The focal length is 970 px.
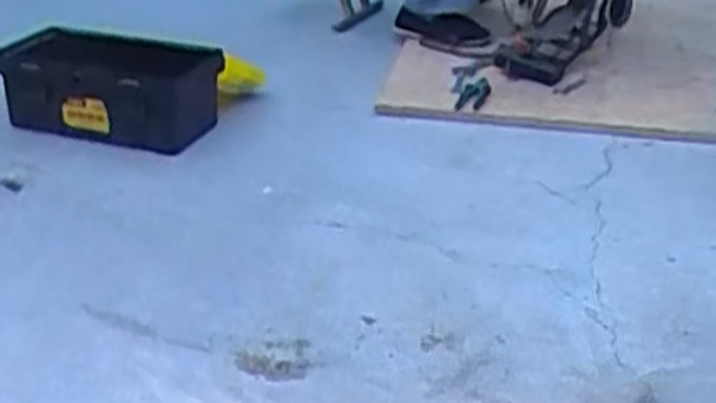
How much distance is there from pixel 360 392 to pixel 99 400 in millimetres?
325

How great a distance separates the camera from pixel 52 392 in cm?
117.8

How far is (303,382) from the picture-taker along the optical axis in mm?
1225

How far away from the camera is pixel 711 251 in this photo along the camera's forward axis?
1.517 m

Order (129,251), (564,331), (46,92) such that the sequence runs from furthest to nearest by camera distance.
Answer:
1. (46,92)
2. (129,251)
3. (564,331)

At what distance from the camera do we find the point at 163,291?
4.700 feet

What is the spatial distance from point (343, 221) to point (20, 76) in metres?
0.671

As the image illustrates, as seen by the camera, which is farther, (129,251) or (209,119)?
(209,119)

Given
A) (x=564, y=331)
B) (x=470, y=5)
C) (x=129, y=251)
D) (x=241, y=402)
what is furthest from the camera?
(x=470, y=5)

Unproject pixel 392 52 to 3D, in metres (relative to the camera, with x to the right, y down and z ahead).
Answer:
(0.071, -0.310, 2.026)

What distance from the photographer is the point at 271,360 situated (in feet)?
4.154

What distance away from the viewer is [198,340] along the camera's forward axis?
129.1 centimetres

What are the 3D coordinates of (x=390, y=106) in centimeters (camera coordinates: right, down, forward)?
(6.1, -18.0, 184.0)

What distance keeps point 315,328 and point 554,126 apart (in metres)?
0.655

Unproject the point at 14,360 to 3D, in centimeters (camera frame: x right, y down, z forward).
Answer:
(-44.4, 20.5, 123.0)

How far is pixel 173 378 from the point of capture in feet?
4.030

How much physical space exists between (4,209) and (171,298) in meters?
0.361

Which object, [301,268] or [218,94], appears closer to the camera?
[301,268]

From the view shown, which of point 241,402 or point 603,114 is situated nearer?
point 241,402

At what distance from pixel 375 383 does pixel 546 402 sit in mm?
216

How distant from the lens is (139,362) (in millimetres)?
1263

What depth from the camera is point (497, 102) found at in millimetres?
1910

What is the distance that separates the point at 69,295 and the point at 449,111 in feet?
2.512
